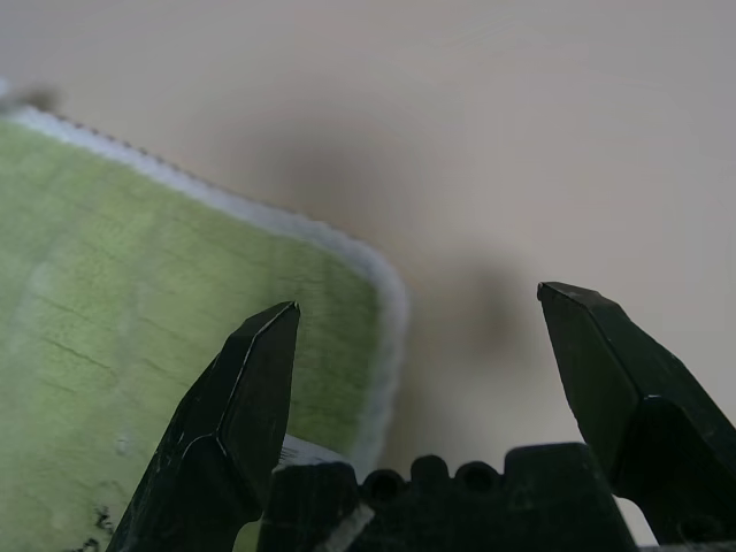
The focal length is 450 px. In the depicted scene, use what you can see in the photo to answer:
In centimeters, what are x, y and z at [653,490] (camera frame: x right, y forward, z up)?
(5.0, 7.7, -3.7)

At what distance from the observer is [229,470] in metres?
0.077

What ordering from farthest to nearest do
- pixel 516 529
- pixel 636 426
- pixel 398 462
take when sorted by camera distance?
1. pixel 398 462
2. pixel 636 426
3. pixel 516 529

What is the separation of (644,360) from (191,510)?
0.080 meters

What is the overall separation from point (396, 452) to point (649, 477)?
78 mm

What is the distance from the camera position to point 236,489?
0.080 m

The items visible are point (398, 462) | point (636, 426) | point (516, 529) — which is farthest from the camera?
point (398, 462)

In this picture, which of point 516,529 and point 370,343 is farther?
point 370,343

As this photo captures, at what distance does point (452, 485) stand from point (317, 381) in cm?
9.1

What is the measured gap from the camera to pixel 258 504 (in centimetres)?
8.2

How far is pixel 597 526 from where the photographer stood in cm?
5.4

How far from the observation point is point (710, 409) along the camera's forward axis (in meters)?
0.069

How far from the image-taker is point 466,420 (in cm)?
14.5

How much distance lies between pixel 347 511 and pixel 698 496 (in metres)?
0.052

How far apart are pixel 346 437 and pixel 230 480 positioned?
71mm

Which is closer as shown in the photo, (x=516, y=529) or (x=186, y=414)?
(x=516, y=529)

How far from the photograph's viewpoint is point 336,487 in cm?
6.4

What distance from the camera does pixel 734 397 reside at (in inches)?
5.54

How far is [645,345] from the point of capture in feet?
0.278

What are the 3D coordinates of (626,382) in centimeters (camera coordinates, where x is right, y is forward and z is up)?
(4.6, 7.8, -1.9)

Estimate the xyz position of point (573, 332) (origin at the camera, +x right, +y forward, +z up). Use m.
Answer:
(0.048, 0.103, -0.013)

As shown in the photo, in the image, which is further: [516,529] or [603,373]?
[603,373]
